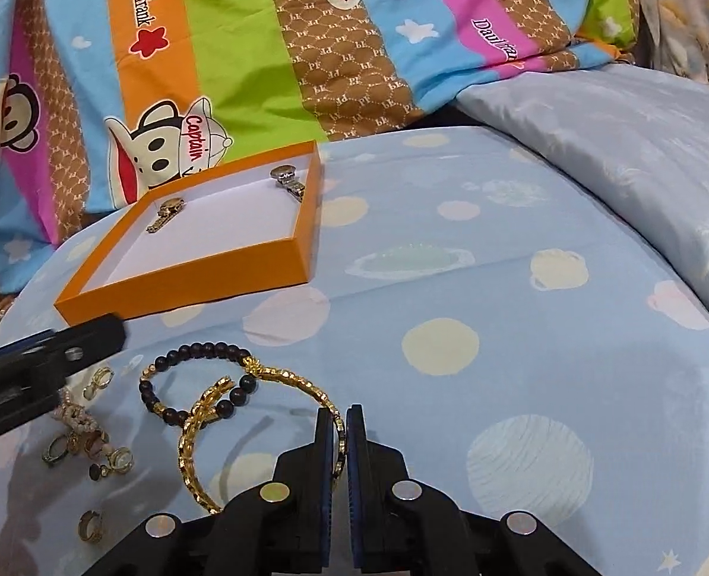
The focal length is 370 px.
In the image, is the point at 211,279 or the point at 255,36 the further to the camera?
the point at 255,36

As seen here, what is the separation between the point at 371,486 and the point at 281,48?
0.58 m

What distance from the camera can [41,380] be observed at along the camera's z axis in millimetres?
82

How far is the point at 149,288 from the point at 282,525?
193 millimetres

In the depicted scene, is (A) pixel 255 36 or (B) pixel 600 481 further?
(A) pixel 255 36

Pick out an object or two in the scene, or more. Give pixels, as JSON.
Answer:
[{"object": "gold bangle", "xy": [196, 441]}, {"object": "black bead bracelet", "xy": [186, 353]}, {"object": "pale blue duvet", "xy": [665, 156]}]

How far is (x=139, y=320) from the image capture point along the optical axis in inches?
8.85

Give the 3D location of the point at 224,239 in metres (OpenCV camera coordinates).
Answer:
(-0.106, -0.042, 0.288)

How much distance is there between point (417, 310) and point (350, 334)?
1.41 inches

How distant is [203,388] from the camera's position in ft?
0.55

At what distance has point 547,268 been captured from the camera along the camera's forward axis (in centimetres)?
18.8

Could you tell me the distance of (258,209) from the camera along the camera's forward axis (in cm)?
31.5

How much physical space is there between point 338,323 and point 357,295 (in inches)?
0.84

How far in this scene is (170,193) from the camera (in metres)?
0.38

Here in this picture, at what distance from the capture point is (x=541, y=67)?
1.527ft

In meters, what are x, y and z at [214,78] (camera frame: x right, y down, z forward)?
(-0.208, -0.328, 0.471)

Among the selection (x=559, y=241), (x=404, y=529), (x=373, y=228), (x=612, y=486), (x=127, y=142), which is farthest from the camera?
(x=127, y=142)

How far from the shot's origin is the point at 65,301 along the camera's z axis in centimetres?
21.2
